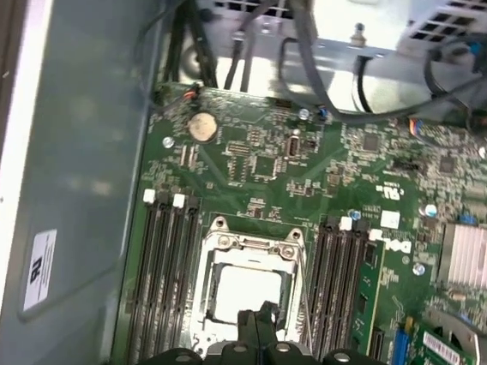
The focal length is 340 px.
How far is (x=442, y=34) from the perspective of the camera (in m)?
0.247

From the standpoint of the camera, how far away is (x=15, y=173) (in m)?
0.095

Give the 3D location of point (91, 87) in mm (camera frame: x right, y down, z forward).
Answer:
(-71, -44, 157)

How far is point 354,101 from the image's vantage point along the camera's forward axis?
0.264 m

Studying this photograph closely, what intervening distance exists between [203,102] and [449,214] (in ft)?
0.651

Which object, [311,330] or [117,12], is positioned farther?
[311,330]

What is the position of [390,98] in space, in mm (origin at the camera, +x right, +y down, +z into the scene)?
(114, -65, 266)

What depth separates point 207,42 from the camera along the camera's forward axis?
26.0 centimetres

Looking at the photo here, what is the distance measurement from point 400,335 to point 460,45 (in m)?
0.220

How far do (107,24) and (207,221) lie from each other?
0.458ft

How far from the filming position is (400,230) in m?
0.250

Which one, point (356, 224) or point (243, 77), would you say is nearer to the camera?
point (356, 224)

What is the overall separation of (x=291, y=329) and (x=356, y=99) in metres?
0.180

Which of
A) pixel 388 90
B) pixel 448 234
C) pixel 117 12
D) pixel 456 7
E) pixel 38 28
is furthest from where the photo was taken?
pixel 388 90

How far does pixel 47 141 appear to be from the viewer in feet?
0.416

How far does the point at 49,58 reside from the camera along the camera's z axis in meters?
0.119

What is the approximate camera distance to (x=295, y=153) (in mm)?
237
